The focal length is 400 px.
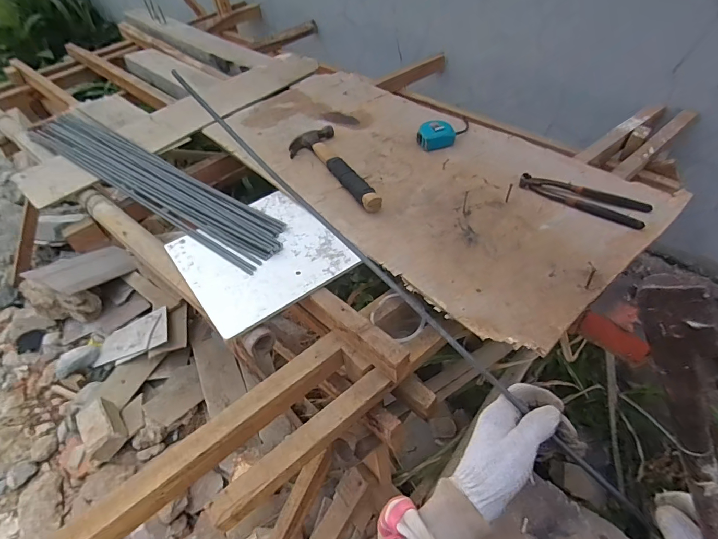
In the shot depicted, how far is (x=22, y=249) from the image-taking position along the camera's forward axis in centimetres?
207.0

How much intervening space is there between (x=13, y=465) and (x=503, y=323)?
185.3cm

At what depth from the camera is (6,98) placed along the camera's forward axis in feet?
5.528

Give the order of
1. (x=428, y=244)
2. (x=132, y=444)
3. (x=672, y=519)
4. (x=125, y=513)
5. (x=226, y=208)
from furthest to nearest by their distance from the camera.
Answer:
(x=132, y=444) > (x=226, y=208) > (x=428, y=244) > (x=125, y=513) > (x=672, y=519)

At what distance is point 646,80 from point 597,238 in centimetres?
87.7

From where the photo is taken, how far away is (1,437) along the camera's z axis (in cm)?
156.0

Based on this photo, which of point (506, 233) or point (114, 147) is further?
point (114, 147)

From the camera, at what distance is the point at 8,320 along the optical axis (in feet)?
6.342

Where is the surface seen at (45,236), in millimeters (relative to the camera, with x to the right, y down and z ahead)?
(-1671, -174, 2107)

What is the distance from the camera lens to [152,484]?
20.71 inches

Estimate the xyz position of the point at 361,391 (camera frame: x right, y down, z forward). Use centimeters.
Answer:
(0.4, 18.4, 59.9)

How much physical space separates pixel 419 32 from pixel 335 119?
2.823 ft

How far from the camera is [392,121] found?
1026 mm

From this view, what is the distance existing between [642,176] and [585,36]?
567 mm

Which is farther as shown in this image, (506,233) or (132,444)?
(132,444)

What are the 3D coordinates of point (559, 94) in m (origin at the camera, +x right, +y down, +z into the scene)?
(0.738, -0.644, 1.455)

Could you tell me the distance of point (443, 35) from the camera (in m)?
1.580

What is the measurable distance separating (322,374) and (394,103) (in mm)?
790

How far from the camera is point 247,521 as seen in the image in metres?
1.200

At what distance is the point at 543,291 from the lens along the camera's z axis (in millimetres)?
629

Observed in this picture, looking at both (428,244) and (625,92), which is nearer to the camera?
(428,244)

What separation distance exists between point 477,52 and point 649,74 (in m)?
0.610

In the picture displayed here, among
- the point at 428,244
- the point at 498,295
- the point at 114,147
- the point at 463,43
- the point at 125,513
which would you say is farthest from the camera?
the point at 463,43
